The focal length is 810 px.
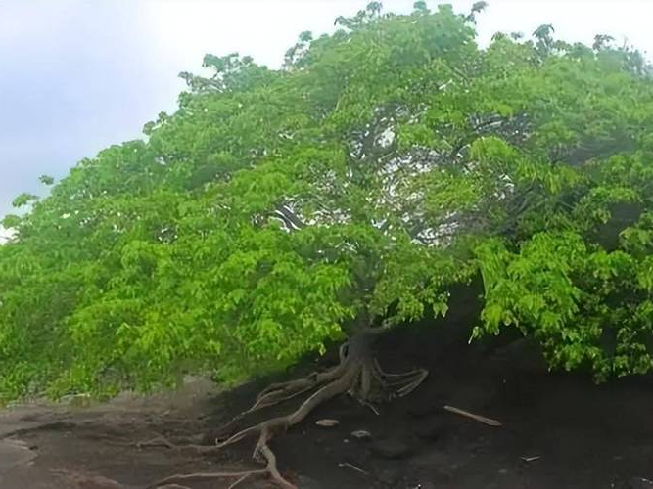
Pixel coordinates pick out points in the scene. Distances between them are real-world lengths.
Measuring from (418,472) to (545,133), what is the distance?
5212 millimetres

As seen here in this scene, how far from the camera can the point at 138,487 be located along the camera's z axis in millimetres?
11403

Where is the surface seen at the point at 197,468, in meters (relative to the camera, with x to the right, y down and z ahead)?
(-1.94, 3.37, 12.21)

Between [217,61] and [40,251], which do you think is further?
[217,61]

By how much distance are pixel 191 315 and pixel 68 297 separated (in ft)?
9.19

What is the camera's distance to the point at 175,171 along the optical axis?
11.9m

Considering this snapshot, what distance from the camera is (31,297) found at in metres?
10.9

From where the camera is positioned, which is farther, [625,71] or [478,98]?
[625,71]

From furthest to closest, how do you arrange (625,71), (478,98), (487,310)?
(625,71) → (478,98) → (487,310)

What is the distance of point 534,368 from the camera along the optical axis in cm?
1439

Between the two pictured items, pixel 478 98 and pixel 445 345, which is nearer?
pixel 478 98

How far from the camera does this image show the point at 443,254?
11.6m

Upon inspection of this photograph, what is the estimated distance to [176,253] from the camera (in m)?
10.0

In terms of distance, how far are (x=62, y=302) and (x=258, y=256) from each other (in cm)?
334

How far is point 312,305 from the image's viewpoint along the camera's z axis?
31.8 ft

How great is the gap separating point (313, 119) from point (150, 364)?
4.57 m

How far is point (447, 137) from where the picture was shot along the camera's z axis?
11.8 metres

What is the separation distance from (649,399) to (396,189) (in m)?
5.31

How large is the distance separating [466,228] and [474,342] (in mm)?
3732

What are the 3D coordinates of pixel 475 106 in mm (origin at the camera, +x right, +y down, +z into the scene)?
(2074, -1931, 11268)

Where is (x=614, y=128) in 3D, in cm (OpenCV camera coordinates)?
(404, -163, 1132)

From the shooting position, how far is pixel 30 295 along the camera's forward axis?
35.7 ft

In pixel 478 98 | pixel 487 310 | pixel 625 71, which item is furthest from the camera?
pixel 625 71
